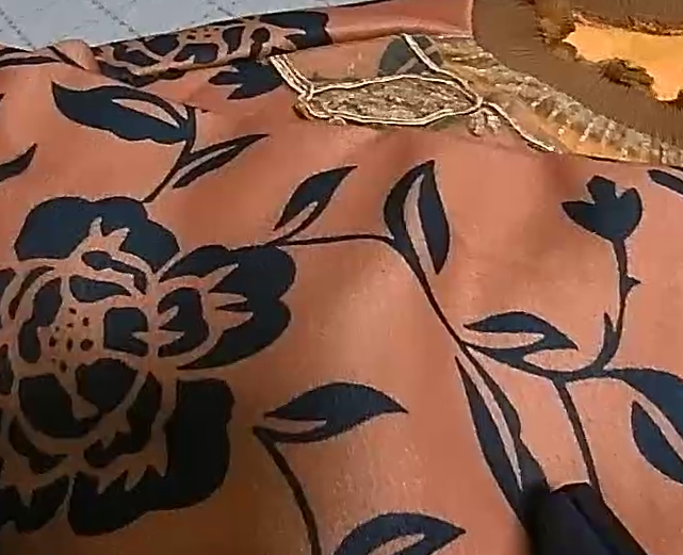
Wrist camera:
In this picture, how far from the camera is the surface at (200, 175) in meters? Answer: About 0.15 m
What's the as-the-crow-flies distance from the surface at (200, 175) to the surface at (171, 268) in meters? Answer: About 0.03 m
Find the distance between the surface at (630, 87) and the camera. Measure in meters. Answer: About 0.19 m
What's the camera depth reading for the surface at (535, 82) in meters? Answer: About 0.19 m
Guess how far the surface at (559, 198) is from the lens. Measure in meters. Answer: About 0.15 m
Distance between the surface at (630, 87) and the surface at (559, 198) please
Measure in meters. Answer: About 0.08 m
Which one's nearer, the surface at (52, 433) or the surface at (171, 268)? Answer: The surface at (52, 433)
